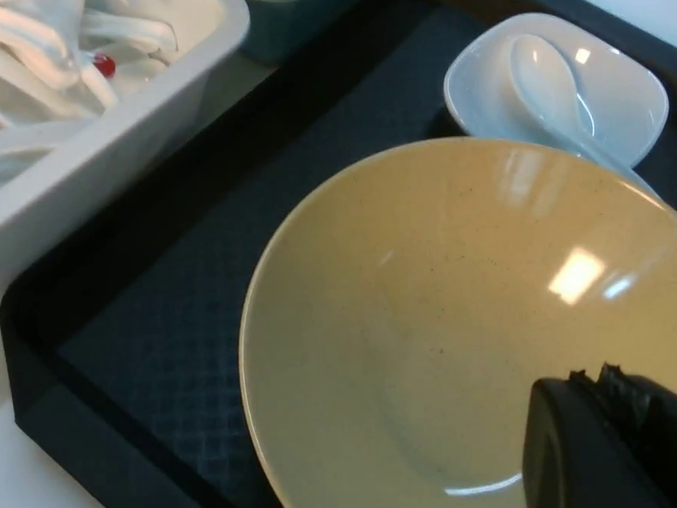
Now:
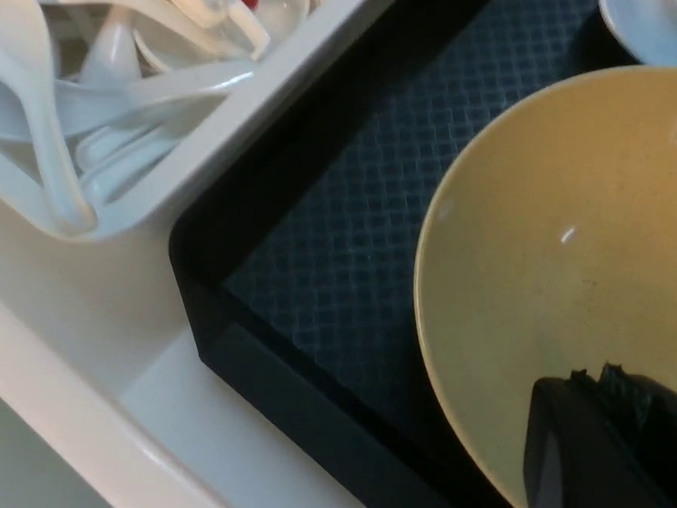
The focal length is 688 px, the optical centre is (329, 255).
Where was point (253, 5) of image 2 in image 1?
[108, 73]
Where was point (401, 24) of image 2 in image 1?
[265, 108]
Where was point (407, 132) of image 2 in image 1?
[266, 205]
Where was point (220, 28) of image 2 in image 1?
[72, 91]
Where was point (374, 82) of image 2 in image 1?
[235, 158]
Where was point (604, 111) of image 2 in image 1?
[441, 180]
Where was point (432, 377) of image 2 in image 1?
[253, 426]
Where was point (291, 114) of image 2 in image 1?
[148, 183]
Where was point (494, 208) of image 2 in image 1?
[336, 267]
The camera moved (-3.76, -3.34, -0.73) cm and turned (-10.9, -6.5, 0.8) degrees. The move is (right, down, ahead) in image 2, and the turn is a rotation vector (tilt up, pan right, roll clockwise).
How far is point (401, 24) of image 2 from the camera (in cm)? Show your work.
Match in image 1: (265, 108)
Lens distortion: small
With the camera's turn undone = (265, 108) rotated by (10.9, 6.5, -0.8) degrees = (339, -35)
Disparity in x = 339 - 401 = -62 px
Pixels from centre = 339 - 329 = 10 px
Depth = (focal length * move right - pixels from centre * move ahead) / disparity = (688 * (-3.76) - 10 * (-0.73)) / (-62) = (-2586.88 - (-7.3)) / (-62) = -2579.58 / (-62) = 41.6 cm
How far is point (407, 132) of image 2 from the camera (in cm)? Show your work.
Match in image 1: (266, 205)
Lens distortion: small
With the camera's turn undone = (266, 205) rotated by (10.9, 6.5, -0.8) degrees = (342, 71)
Disparity in x = 342 - 407 = -65 px
Pixels from centre = 342 - 329 = 13 px
Depth = (focal length * move right - pixels from centre * move ahead) / disparity = (688 * (-3.76) - 13 * (-0.73)) / (-65) = (-2586.88 - (-9.49)) / (-65) = -2577.39 / (-65) = 39.7 cm
